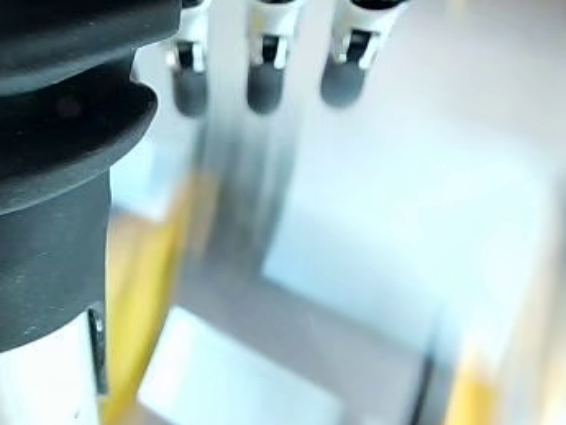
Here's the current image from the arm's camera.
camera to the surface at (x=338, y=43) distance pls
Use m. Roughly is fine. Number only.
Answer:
0.17
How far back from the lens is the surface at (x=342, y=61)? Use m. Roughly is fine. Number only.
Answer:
0.18
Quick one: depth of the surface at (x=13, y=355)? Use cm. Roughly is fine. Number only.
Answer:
8
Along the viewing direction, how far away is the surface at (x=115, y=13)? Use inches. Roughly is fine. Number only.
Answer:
2
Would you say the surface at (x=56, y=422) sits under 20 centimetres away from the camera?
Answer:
Yes
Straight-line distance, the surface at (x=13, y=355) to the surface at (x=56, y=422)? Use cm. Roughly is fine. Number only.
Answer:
2
